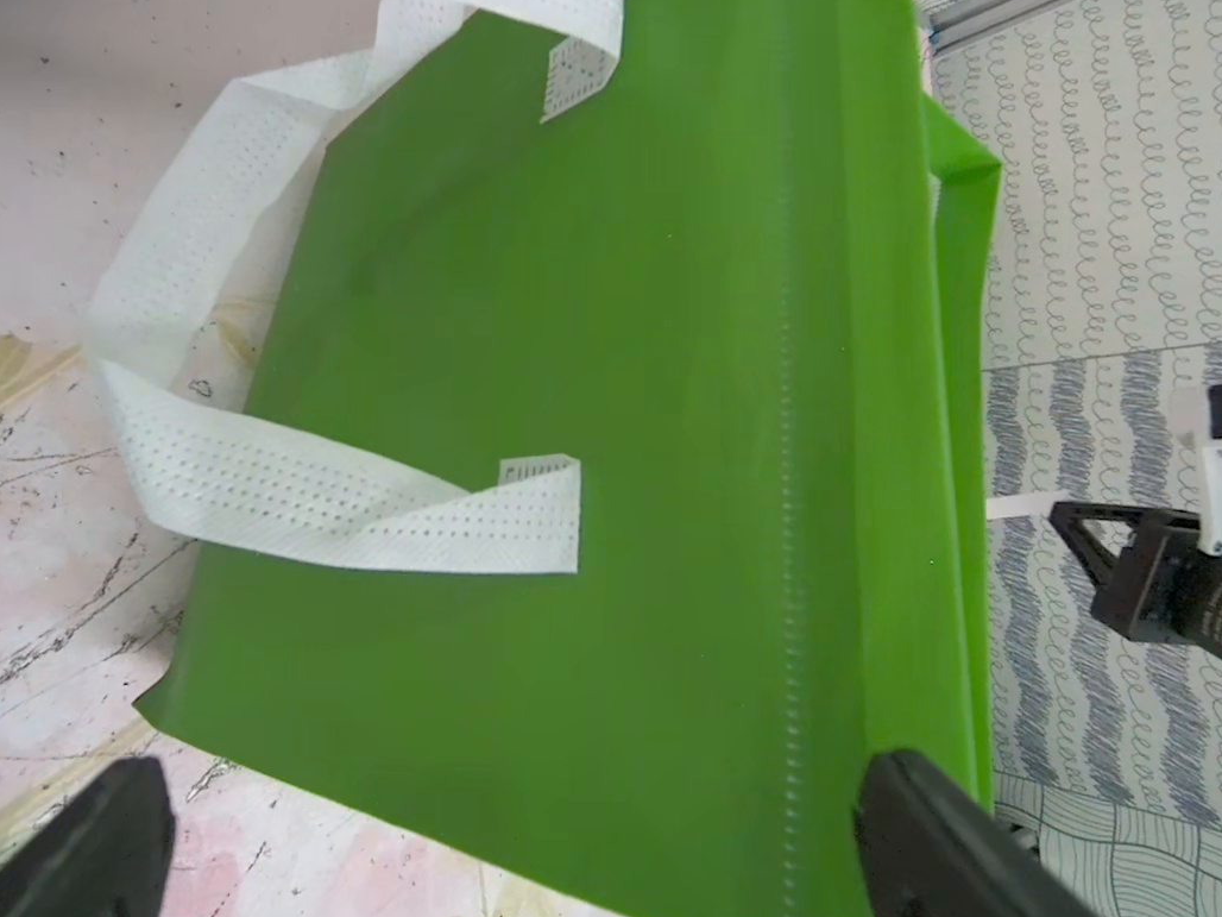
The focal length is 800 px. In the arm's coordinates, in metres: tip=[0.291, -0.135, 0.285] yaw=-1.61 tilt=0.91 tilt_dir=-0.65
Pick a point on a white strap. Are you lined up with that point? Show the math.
White strap: at (249, 482)
Going straight down, the gripper lands at: (101, 631)
Error right in the picture: about -0.010 m, ignoring height (the point only appears right of the landing spot because of the viewpoint)
Error up in the picture: about 0.040 m
Picture right, in the arm's axes = (cos(yaw), sin(yaw)) = (cos(-1.61), sin(-1.61)) = (-0.039, -0.999)
Picture up, in the arm's axes = (-sin(yaw), cos(yaw)) = (0.999, -0.039)
Move = error right * picture right + error up * picture up = -0.010 * (-0.039, -0.999) + 0.040 * (0.999, -0.039) = (0.040, 0.008) m
New position = tip + move = (0.291, -0.135) + (0.040, 0.008) = (0.331, -0.127) m
Length of the move = sqrt(0.040^2 + 0.008^2) = 0.041 m
Lined up (within 0.02 m)? 0.041 >= 0.02, so no
